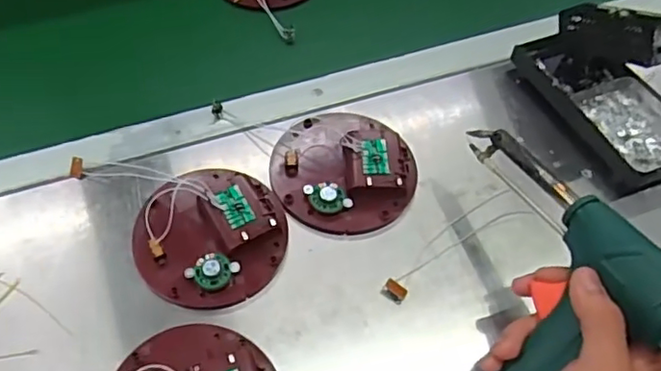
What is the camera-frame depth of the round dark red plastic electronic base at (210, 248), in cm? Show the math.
Opposite edges: (132, 238), (288, 238)
Real size parallel to the image plane ≈ 12.2 cm
Apparent size = 288 - 132 = 156 px
Focal length ≈ 600 px
Depth = focal length × real size / apparent size = 600 × 12.2 / 156 = 46.9 cm
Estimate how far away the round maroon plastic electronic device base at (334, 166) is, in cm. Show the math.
Opposite edges: (268, 171), (417, 171)
Real size parallel to the image plane ≈ 12.5 cm
Apparent size = 417 - 268 = 149 px
Depth = focal length × real size / apparent size = 600 × 12.5 / 149 = 50.3 cm
